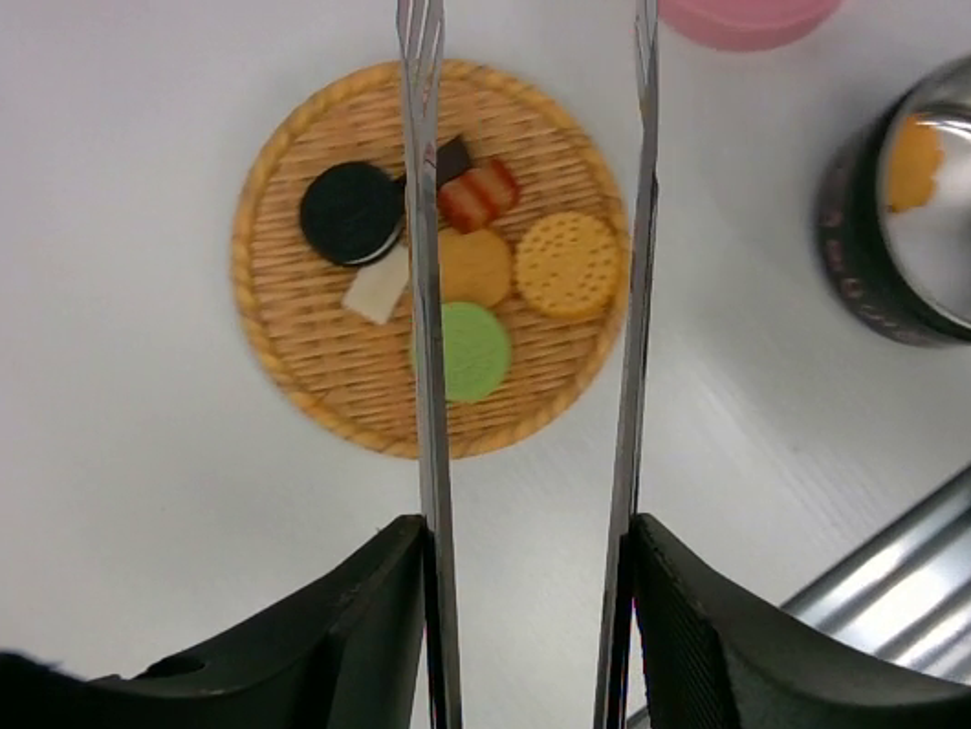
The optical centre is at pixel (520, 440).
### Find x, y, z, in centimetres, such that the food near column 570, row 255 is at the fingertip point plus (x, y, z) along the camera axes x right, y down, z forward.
(2.1, -10.1, 16.6)

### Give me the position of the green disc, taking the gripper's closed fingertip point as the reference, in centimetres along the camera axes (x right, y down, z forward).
(-2.0, -6.2, 17.0)

